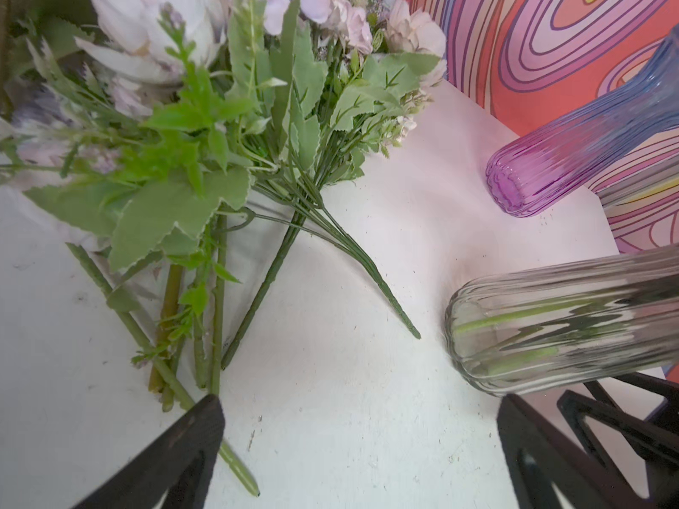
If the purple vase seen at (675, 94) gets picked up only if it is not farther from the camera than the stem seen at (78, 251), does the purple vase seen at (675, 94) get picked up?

no

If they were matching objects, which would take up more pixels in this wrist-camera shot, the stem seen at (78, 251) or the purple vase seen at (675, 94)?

the stem

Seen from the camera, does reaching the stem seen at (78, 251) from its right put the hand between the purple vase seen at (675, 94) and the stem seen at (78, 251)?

yes

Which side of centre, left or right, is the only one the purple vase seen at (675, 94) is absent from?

left

